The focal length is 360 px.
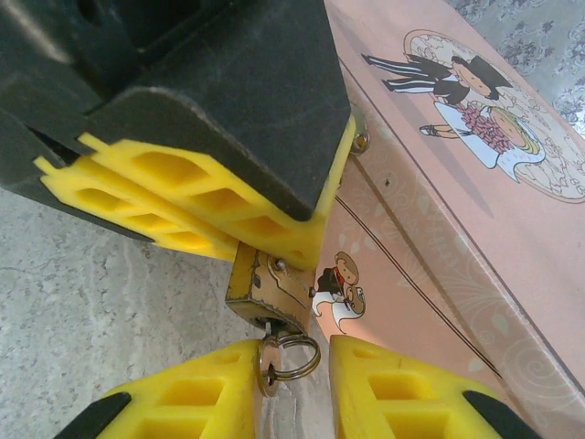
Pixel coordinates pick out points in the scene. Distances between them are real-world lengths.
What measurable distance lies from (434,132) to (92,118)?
11.4 cm

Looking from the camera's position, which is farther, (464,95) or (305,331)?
(464,95)

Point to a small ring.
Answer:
(297,357)

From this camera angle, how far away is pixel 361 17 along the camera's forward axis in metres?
0.16

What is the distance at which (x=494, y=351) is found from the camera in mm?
96

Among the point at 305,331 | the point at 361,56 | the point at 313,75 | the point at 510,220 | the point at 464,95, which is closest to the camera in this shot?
the point at 313,75

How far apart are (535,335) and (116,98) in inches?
4.00

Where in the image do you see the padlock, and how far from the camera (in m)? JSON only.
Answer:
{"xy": [265, 288], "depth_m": 0.083}

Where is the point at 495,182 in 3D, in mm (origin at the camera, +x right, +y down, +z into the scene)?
(72, -13, 127)

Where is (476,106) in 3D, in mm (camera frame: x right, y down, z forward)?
(84, -52, 163)

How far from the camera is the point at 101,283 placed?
0.432 ft

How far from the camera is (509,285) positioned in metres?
0.09

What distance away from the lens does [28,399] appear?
10.5 cm

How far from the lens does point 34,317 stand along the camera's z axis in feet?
0.38

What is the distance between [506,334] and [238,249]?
7.3 centimetres

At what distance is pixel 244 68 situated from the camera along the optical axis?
1.96 inches

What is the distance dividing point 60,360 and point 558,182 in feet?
0.67

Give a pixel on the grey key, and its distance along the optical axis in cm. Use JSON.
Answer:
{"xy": [268, 361], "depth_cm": 8.8}

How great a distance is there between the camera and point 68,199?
71 mm

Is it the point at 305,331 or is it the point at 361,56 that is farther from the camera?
the point at 361,56
